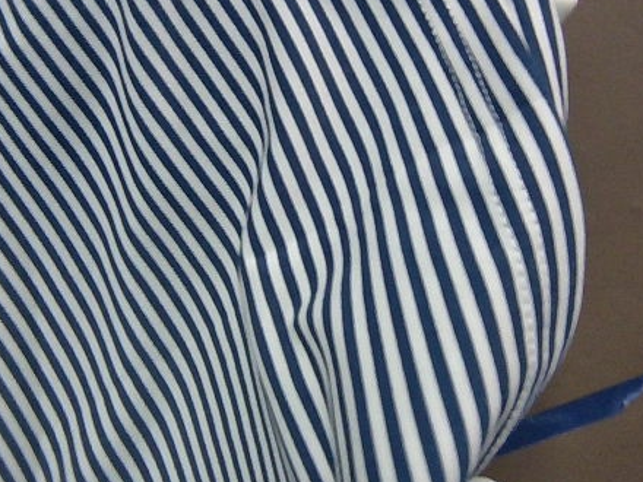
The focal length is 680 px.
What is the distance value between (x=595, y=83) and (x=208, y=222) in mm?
130

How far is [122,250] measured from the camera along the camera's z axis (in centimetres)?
23.6

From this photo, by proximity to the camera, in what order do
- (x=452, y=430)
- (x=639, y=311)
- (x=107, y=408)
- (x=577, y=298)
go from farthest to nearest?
(x=107, y=408)
(x=639, y=311)
(x=577, y=298)
(x=452, y=430)

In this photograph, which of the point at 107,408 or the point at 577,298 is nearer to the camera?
the point at 577,298

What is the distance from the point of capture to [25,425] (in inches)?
9.83

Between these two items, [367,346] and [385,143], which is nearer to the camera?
[367,346]

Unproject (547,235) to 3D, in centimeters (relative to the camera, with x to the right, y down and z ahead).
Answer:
(5.6, -0.1, 16.8)

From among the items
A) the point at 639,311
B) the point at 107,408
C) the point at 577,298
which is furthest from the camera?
the point at 107,408

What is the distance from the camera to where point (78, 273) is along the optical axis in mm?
243

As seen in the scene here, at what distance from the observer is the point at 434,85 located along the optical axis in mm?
187

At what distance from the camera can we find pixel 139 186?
228mm

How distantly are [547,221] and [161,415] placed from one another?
147mm

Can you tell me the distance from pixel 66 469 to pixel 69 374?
0.034 m

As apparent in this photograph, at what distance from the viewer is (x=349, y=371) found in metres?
0.164

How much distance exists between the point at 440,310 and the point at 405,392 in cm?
2.1

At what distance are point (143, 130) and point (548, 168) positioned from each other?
0.420 feet

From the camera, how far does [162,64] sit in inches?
8.41

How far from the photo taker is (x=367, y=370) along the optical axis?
0.533 ft

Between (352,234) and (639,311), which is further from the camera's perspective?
(639,311)

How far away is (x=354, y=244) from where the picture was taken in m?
0.185

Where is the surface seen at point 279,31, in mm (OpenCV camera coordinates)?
(-13, -64, 202)

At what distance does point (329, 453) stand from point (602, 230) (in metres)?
0.112

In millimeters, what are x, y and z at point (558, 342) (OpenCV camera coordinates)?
(59, 25, 171)
